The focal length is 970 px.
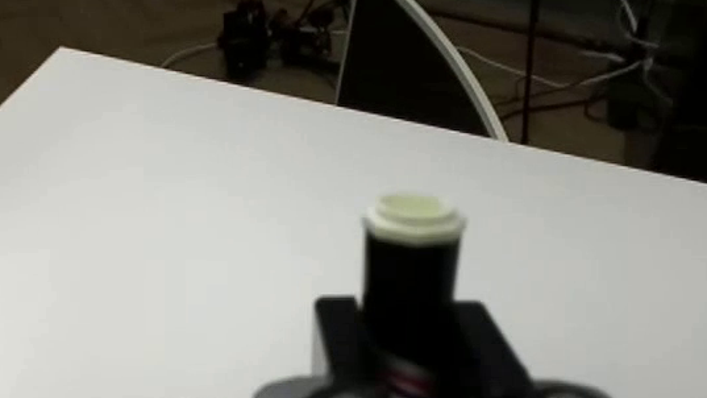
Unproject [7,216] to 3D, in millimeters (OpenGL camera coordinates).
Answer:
(-253, -13, -681)

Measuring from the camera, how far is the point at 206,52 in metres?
2.587

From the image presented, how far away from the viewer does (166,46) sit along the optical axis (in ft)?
8.475

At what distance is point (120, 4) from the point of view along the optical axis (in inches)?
108.43

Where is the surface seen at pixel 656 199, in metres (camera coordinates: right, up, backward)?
(0.246, -0.002, -0.835)

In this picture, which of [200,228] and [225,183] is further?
[225,183]

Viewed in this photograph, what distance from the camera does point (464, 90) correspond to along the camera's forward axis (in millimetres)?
1563

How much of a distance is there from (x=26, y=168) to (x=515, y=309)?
383 millimetres

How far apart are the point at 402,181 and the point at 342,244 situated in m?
0.108

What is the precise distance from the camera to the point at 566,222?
78.8cm

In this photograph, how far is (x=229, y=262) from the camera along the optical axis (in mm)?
680

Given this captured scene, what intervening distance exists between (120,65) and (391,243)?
77.9 centimetres

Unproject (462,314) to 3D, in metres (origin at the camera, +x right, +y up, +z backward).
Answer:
(0.018, -0.019, -0.163)

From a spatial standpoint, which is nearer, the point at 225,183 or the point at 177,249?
the point at 177,249

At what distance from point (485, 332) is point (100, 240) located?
558 millimetres

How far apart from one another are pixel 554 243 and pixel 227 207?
25.1 cm

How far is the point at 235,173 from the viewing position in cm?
77.3

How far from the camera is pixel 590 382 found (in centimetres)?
63.6

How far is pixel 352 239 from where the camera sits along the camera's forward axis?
72.4 cm

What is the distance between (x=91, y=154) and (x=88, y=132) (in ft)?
0.120
